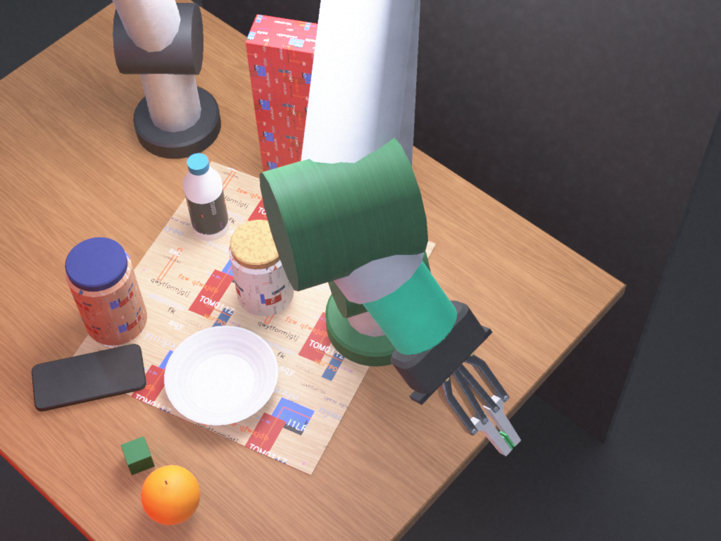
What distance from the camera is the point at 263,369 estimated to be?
1582mm

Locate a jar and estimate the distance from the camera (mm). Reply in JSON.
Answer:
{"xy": [105, 291], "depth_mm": 1514}

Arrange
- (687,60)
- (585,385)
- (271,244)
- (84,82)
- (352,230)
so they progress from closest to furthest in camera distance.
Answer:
1. (352,230)
2. (687,60)
3. (271,244)
4. (84,82)
5. (585,385)

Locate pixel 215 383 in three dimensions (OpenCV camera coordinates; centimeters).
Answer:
(-19.8, 15.5, 158.0)

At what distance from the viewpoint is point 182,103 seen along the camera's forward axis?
1762 millimetres

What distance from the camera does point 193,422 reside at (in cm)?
155.1

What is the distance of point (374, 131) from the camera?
0.971 metres

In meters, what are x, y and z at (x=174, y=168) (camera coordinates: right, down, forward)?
(-0.291, -0.161, 1.808)

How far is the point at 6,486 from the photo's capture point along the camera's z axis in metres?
2.232

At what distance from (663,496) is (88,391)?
1.166 meters

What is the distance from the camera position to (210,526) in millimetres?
1469

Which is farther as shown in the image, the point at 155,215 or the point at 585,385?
the point at 585,385

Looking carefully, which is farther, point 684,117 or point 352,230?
point 684,117

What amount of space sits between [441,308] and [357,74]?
221mm

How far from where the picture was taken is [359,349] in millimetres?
1571

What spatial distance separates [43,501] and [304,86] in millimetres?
1074

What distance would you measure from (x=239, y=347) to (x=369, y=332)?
0.605 feet

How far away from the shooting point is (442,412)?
5.104 feet
